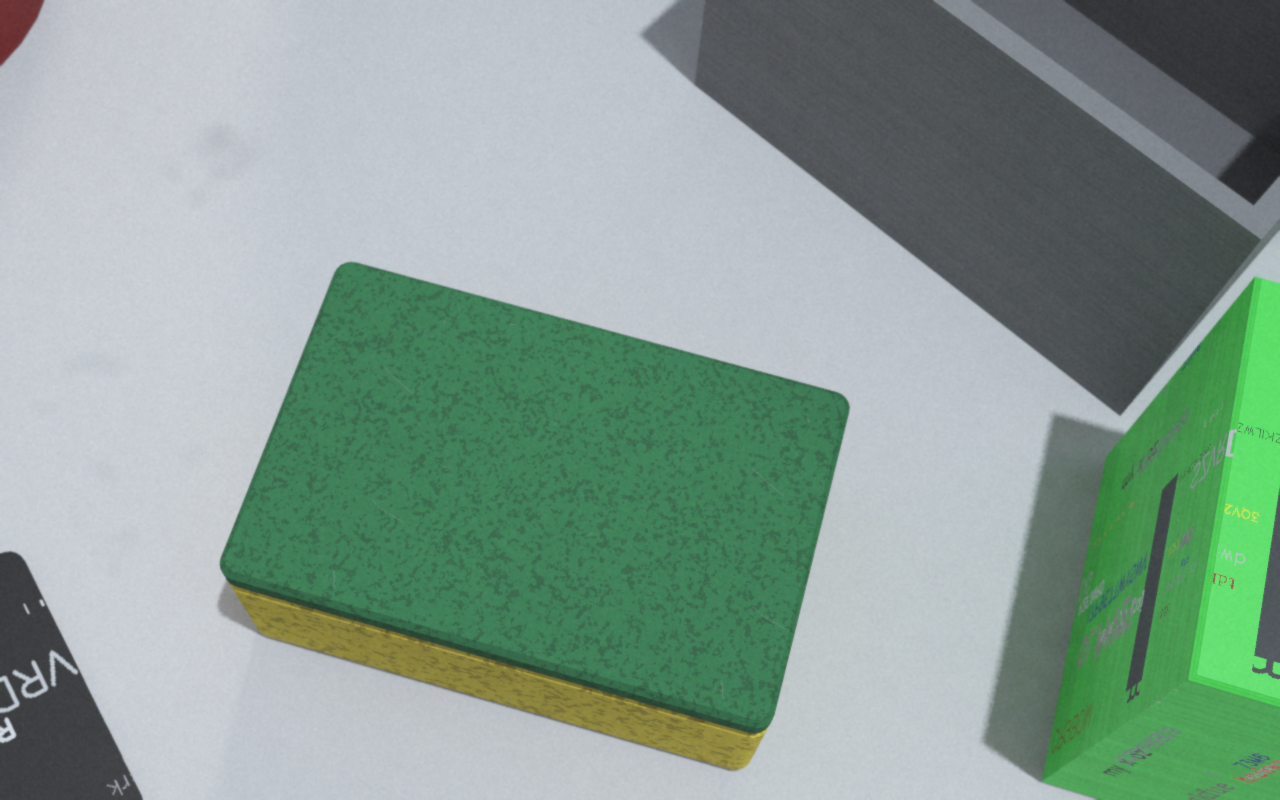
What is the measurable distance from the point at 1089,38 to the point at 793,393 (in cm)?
12.2

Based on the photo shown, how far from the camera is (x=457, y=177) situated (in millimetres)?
326

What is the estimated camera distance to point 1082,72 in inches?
13.33

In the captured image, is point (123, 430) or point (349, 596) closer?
point (349, 596)

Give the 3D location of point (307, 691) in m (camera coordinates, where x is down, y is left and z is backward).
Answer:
(0.050, 0.057, -0.285)

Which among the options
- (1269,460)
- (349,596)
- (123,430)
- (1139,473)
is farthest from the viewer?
(123,430)

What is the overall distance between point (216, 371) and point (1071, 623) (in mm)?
162

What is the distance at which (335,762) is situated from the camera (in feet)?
0.920

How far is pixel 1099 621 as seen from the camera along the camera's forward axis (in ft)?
0.902

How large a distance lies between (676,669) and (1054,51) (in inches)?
6.43

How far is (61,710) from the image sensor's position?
0.281m

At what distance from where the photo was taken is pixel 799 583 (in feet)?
0.848

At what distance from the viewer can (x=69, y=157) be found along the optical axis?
1.063 feet

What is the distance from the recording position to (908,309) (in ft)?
1.046

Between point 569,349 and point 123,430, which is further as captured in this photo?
point 123,430

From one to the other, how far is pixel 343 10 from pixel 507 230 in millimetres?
61

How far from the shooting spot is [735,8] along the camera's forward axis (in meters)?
0.306

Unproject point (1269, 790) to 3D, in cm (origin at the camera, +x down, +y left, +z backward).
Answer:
(5.9, -9.5, -25.0)

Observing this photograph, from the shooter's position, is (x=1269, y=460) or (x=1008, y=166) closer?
(x=1269, y=460)

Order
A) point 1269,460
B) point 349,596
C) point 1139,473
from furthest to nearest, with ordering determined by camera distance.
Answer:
point 1139,473
point 349,596
point 1269,460

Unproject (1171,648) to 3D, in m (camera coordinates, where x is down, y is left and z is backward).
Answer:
(0.034, -0.073, -0.229)

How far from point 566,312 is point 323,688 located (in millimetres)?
83

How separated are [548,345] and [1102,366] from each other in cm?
10.4
